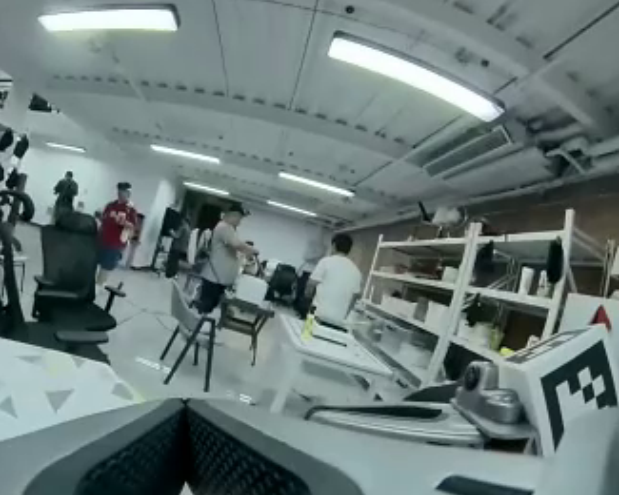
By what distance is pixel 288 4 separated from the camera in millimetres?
1672

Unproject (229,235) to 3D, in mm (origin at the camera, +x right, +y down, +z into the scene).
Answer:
(-809, -132, 2923)

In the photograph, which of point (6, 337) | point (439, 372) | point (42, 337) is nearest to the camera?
point (6, 337)

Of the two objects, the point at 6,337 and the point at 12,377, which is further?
the point at 6,337

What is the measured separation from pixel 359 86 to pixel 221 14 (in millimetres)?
1347

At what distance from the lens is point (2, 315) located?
72.4cm

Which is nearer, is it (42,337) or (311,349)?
(42,337)

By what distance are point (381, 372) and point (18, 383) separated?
66.49 inches

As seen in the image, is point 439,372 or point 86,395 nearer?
point 86,395

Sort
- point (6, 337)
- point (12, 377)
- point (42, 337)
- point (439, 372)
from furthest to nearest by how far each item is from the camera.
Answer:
1. point (439, 372)
2. point (42, 337)
3. point (6, 337)
4. point (12, 377)

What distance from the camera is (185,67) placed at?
2433mm

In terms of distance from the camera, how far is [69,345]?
0.844 meters

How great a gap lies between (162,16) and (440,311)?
315.8cm

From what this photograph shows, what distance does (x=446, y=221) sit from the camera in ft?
10.320

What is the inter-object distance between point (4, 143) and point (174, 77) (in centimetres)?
194.6

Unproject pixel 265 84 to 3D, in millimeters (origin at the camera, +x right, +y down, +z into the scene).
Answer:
(-343, -1642, 2723)

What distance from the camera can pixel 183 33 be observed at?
1930 mm

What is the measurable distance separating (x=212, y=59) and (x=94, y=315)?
2456 millimetres

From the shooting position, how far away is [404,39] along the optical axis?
6.197 feet

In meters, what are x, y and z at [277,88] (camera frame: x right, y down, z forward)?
(-0.237, -1.611, 2.776)

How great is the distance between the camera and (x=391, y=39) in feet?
6.295

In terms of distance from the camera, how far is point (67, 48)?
1.880 m

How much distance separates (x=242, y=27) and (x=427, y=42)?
1.343 m
